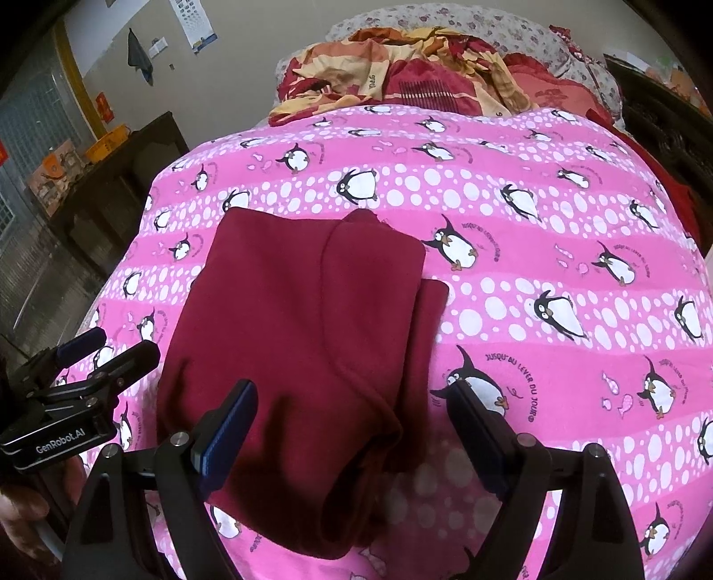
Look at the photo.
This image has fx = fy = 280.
The nearer to the camera, of the spot at <387, 155> and the folded dark red garment at <303, 339>, is the folded dark red garment at <303, 339>.
The camera sees the spot at <388, 114> at a depth of 0.405 metres.
The distance between the camera and the spot at <506, 238> comes out to 0.232 metres.
Measured from the camera, the spot at <463, 481> is 0.135 metres away.
The range from the camera to the spot at <462, 129> is 0.354 metres.
The spot at <302, 145> appears at a camera distance of 0.341 metres.
Looking through the camera, the spot at <149, 254> is about 0.375 metres away.
